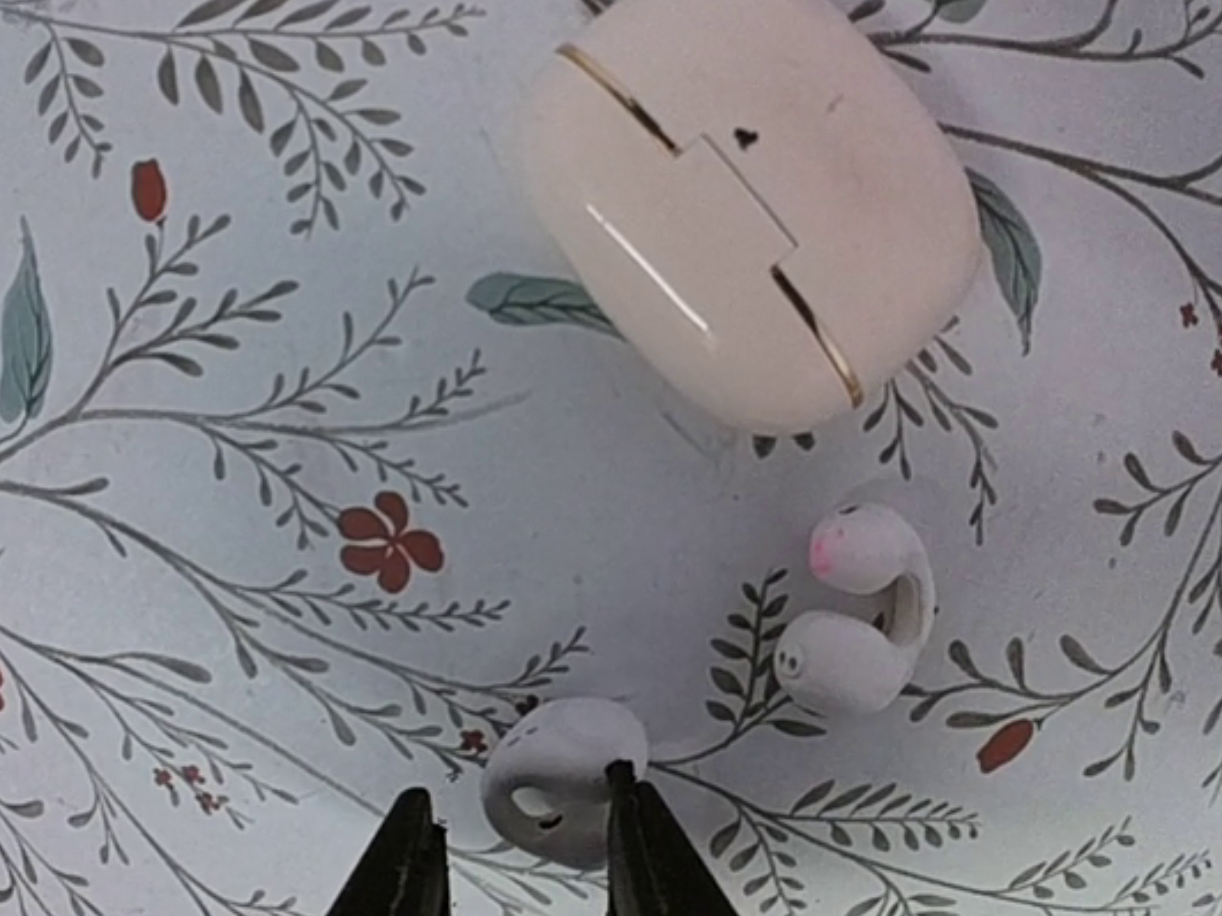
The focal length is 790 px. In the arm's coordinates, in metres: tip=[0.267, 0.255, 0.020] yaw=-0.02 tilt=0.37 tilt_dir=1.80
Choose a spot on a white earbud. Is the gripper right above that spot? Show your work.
White earbud: at (841, 663)
Where the gripper would land: (527, 799)
Offset right in the image ≈ 0.041 m
Offset up in the image ≈ 0.021 m
Image right, in the arm's axes = (cos(yaw), sin(yaw)) = (cos(-0.02), sin(-0.02)) = (1.000, -0.020)
Image up, in the arm's axes = (-sin(yaw), cos(yaw)) = (0.020, 1.000)
Move = offset right × image right + offset up × image up = 0.041 × (1.000, -0.020) + 0.021 × (0.020, 1.000) = (0.041, 0.020) m
Target = tip + move = (0.267, 0.255) + (0.041, 0.020) = (0.308, 0.275) m
Distance to move = √(0.041² + 0.020²) = 0.046 m
Lined up (within 0.02 m)? 0.046 ≥ 0.02, so no
